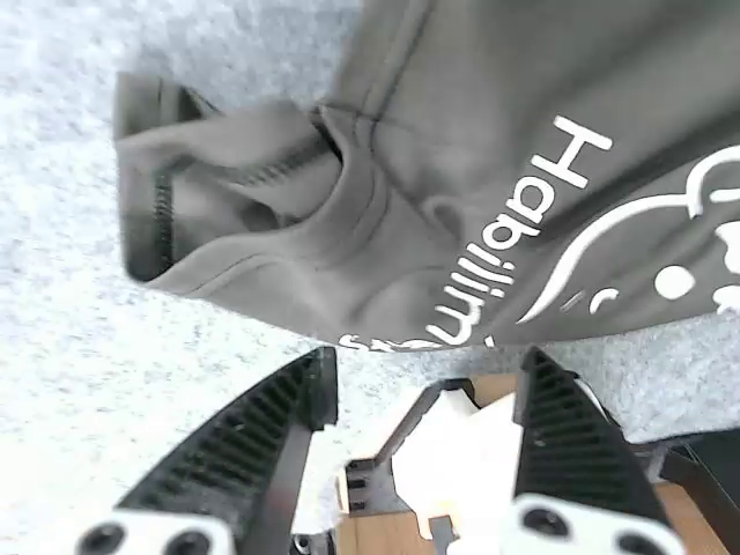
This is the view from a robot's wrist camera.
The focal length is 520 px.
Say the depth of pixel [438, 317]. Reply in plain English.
Maybe 19.6 cm.
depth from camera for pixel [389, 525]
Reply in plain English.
Depth: 27.6 cm.
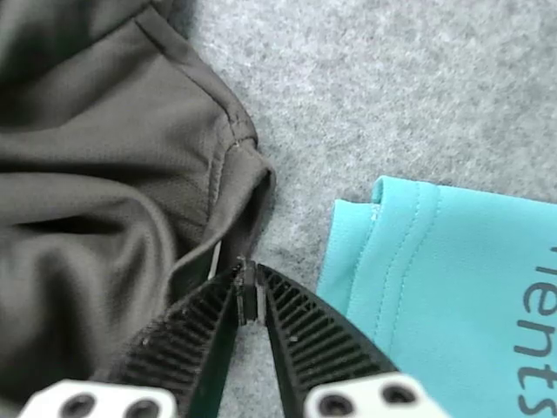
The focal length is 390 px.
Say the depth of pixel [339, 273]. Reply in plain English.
Maybe 13.0 cm.
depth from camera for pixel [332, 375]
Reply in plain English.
Depth: 7.9 cm.
